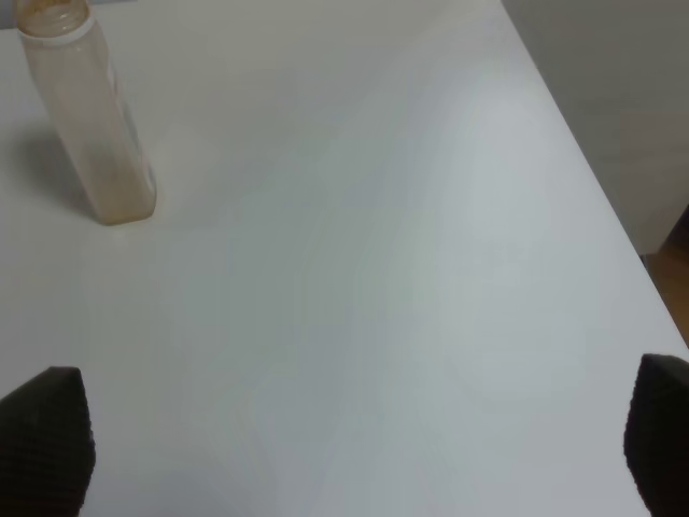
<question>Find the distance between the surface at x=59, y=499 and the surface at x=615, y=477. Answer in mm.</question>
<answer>326</answer>
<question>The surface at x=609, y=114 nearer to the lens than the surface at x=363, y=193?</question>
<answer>no</answer>
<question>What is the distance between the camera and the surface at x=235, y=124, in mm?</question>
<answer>535</answer>
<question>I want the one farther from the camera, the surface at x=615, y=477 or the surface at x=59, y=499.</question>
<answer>surface at x=615, y=477</answer>
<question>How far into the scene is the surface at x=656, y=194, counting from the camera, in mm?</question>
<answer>1219</answer>
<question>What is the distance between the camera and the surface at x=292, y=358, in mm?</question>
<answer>399</answer>
